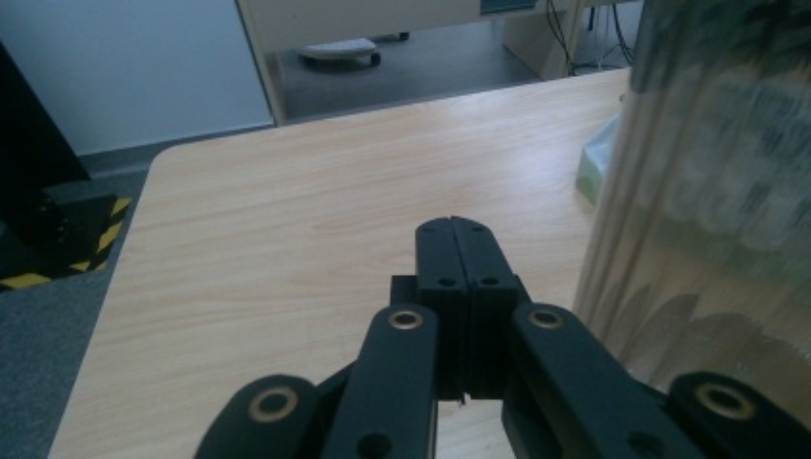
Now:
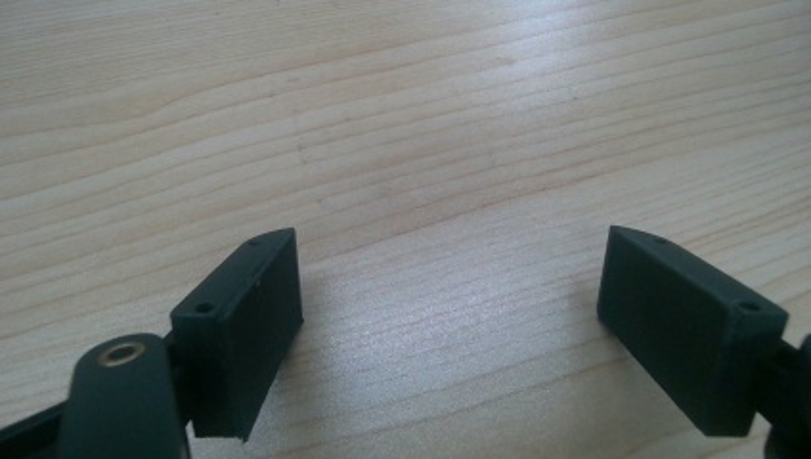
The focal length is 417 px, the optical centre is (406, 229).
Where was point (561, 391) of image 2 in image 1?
out of view
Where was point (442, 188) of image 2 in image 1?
out of view
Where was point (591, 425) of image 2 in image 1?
out of view
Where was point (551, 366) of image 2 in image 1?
out of view
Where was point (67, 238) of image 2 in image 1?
out of view
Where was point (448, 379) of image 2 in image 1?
out of view
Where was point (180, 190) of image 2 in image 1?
out of view
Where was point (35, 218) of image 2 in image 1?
out of view
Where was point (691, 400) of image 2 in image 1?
on the gripper
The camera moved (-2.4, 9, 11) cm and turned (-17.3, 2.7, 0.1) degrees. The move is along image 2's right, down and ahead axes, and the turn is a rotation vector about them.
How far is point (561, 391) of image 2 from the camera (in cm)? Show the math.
Same point in image 1: out of view, so can't triangulate
Depth ≈ 10.0 cm
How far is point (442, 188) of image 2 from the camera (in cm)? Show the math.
Same point in image 1: out of view, so can't triangulate
Depth ≈ 12.7 cm
